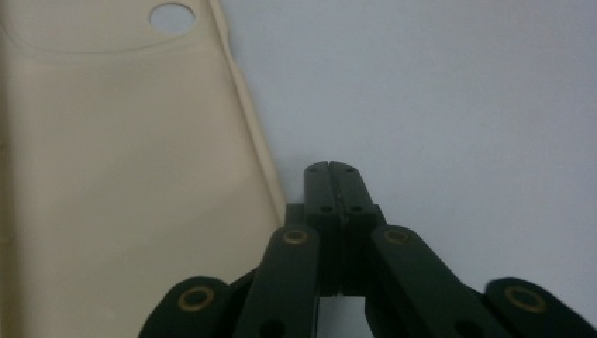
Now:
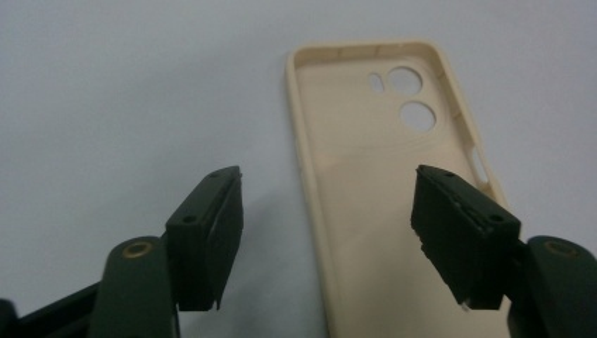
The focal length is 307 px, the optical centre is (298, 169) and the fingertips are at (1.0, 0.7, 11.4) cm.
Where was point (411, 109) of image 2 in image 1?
[167, 10]
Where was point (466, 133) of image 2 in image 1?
[218, 29]
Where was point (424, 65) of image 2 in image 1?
out of view
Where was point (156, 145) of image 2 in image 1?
out of view
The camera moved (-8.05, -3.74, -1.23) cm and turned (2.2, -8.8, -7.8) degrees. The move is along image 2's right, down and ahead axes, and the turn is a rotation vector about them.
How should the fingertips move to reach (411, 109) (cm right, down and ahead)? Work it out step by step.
Match in image 1: (167, 10)
Lens distortion: small
Without the rotation = (167, 10) rotated by (-2.2, 8.8, 7.8) degrees = (242, 19)
Parallax in x = 242 - 411 = -169 px
Pixels from centre = 242 - 298 = -56 px
Depth = (focal length * move right - pixels from centre * move ahead) / parallax = (307 * (-8.05) - (-56) * (-1.23)) / (-169) = (-2471.35 - 68.88) / (-169) = -2540.23 / (-169) = 15.0 cm
Right of the camera = (x - centre x) * depth / focal length = (411 - 298) * 15.0 / 307 = 5.5 cm
Down from the camera = (y - centre y) * depth / focal length = (109 - 169) * 15.0 / 307 = -2.9 cm
From the fingertips = (right, down, depth) - fingertips = (5.5, -2.9, 15.0) - (1.0, 0.7, 11.4) = (4.5, -3.6, 3.6) cm
Between the fingers? no
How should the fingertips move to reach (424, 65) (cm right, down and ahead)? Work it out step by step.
Match in image 1: out of view, so can't triangulate
Depth by eye: about 16.3 cm
Right of the camera = (x - centre x) * depth / focal length = (424 - 298) * 16.3 / 307 = 6.7 cm
Down from the camera = (y - centre y) * depth / focal length = (65 - 169) * 16.3 / 307 = -5.5 cm
From the fingertips = (right, down, depth) - fingertips = (6.7, -5.5, 16.3) - (1.0, 0.7, 11.4) = (5.7, -6.2, 4.9) cm
Between the fingers? no
